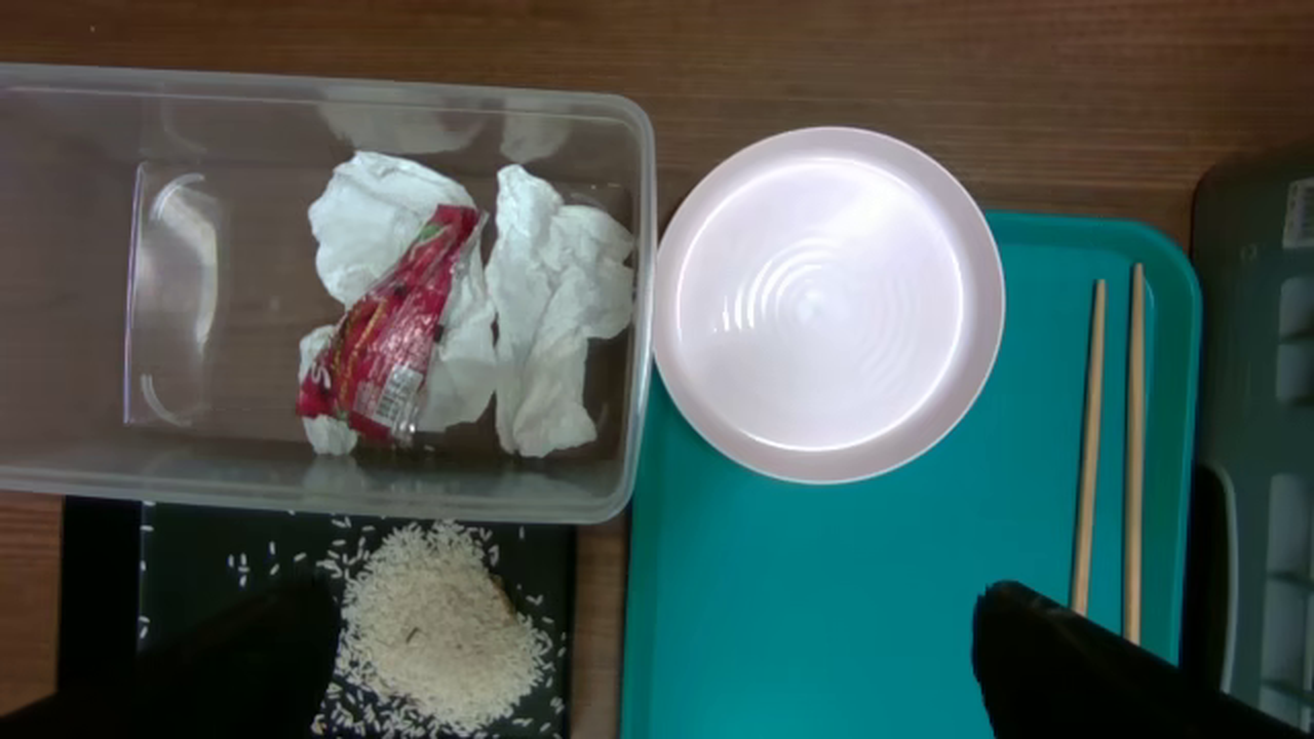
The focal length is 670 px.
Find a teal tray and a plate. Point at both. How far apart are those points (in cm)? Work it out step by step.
Teal tray: pixel (805, 586), depth ≈ 38.0 cm
Plate: pixel (828, 321), depth ≈ 37.2 cm
Offset across the image ≈ 15.1 cm
Depth offset = 38.0 - 37.2 = 0.8 cm
Straight-line distance = sqrt(offset across the image^2 + depth offset^2) = sqrt(15.1^2 + 0.8^2) = 15.1 cm
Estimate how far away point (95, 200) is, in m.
0.366
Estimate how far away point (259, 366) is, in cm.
38.7
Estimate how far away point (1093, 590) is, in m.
0.376
